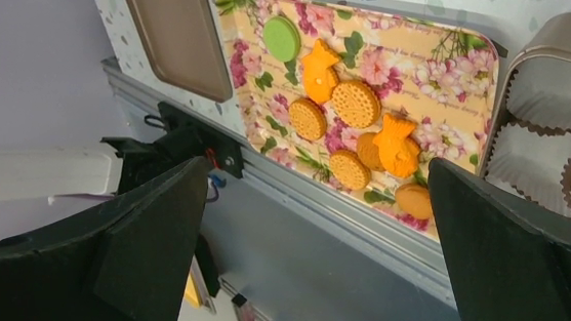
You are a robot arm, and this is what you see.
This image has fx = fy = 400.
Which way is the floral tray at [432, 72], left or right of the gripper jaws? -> right
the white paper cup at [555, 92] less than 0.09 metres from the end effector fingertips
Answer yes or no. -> no
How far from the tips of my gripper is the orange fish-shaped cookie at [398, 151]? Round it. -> roughly 0.21 metres
